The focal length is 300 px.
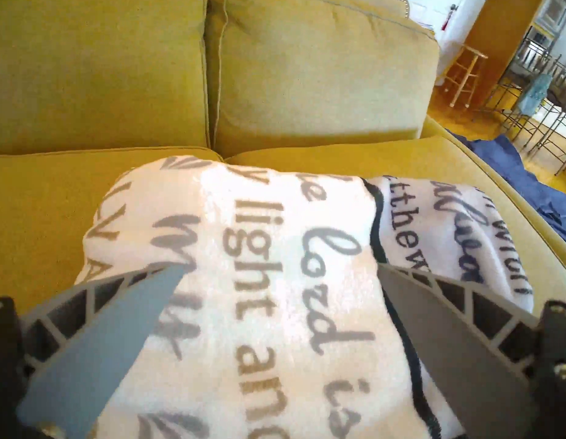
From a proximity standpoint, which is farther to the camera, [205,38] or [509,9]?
[509,9]

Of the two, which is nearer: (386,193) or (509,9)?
(386,193)

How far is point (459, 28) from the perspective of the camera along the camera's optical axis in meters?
2.739

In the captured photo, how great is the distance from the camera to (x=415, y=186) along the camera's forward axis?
0.265 m

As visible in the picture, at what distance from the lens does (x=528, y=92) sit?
2.302m

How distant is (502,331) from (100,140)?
0.517m

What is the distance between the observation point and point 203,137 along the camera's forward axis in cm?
55.1

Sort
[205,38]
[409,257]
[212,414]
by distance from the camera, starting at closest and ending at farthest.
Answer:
[212,414], [409,257], [205,38]

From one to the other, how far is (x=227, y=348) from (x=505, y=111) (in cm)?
415.0

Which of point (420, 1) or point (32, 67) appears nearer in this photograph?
point (32, 67)

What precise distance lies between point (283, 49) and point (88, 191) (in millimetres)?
416

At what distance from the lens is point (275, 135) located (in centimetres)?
59.4

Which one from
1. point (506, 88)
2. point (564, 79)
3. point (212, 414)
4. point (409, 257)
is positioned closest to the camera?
point (212, 414)

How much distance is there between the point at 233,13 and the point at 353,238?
47.7 centimetres

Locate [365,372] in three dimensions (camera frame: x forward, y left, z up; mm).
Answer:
(185, -51, -96)

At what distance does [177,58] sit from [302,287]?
44.2 cm

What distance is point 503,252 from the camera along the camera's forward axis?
0.237 metres

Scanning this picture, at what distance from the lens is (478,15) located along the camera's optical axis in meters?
2.679

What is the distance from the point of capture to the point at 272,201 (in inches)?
8.10

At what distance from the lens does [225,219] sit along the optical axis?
0.620 ft

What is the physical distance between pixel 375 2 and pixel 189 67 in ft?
2.067

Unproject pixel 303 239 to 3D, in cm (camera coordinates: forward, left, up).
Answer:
(20.8, -1.5, -1.4)

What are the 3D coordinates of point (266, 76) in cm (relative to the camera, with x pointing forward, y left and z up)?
(53.6, 3.1, 27.0)
